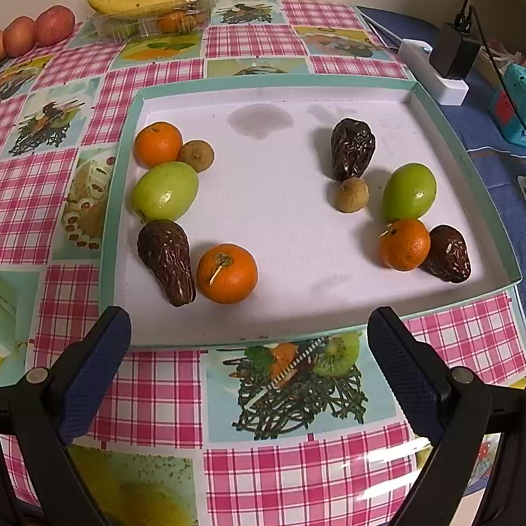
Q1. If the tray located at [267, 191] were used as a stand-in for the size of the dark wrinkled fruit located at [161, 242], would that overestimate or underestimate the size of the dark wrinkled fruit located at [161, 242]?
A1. overestimate

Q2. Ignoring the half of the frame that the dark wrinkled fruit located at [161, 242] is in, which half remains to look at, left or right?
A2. right

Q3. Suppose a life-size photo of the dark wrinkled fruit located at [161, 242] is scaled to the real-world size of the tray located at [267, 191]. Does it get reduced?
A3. no

